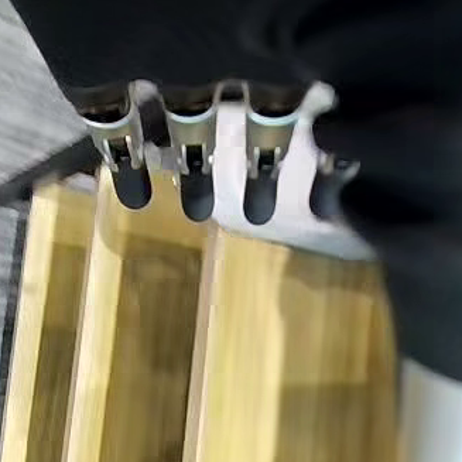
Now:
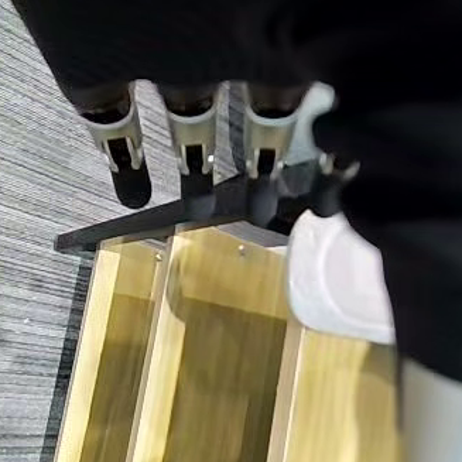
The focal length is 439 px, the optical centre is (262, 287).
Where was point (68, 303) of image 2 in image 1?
[7, 258]
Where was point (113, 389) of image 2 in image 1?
[61, 339]
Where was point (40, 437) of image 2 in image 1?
out of view
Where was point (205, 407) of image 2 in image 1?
[149, 340]
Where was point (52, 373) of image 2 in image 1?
out of view
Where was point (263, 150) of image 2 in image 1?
on the gripper
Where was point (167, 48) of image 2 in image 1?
on the gripper
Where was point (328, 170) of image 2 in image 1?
on the gripper
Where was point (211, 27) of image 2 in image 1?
on the gripper
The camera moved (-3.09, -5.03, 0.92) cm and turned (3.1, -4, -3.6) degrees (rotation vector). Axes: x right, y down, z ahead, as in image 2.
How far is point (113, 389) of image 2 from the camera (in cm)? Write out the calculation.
Same point in image 1: (61, 339)
Lens distortion: small
Without the rotation = (61, 339) rotated by (-3.1, 4, 3.6) degrees = (92, 350)
Shift in y = 350 - 389 = -39 px
Pixels from centre = 350 - 287 = 63 px
Depth = (focal length · move down - pixels from centre · move ahead) / shift = (439 · (-5.03) - 63 · 0.92) / (-39) = (-2208.17 - 57.96) / (-39) = -2266.13 / (-39) = 58.1 cm
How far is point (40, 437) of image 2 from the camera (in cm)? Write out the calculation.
Same point in image 1: out of view, so can't triangulate
Depth by eye ≈ 61.9 cm
